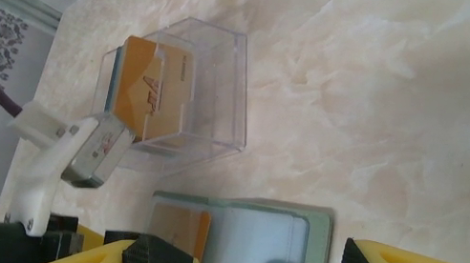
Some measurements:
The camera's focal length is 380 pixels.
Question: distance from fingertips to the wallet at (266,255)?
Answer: About 13.8 cm

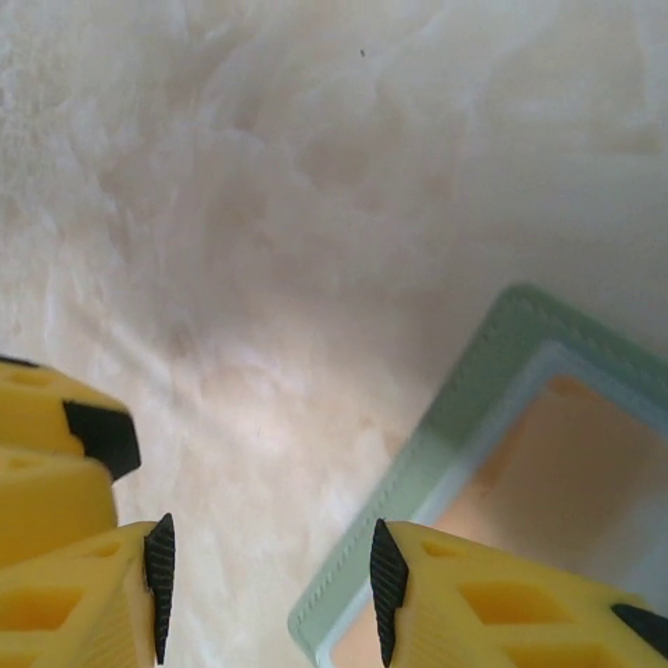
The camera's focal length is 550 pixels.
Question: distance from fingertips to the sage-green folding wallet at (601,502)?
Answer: About 6.0 cm

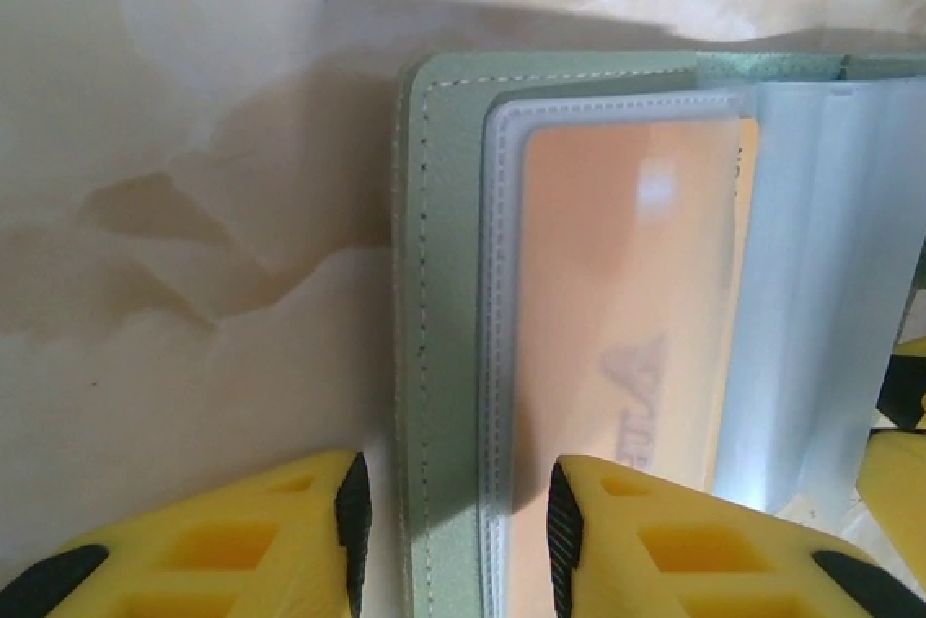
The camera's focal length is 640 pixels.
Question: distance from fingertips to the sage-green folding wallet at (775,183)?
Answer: About 8.3 cm

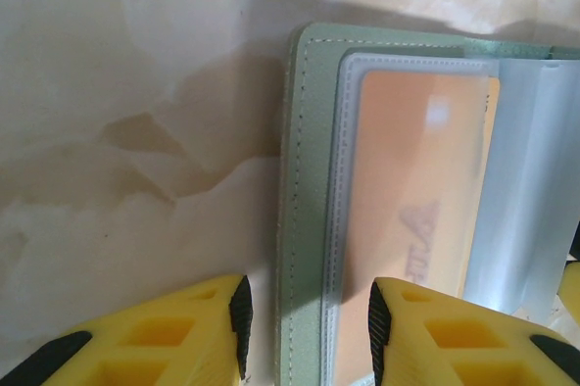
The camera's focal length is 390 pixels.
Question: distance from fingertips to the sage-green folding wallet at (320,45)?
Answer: About 5.8 cm

